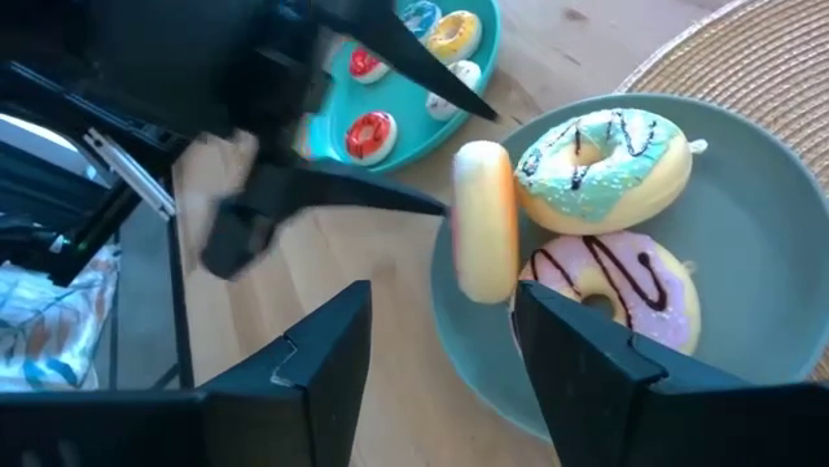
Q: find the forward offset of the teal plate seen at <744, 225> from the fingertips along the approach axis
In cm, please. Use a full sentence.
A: Depth-wise, along the approach, the teal plate seen at <744, 225> lies in front of the fingers by 8.4 cm.
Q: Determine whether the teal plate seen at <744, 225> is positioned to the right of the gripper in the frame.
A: Yes
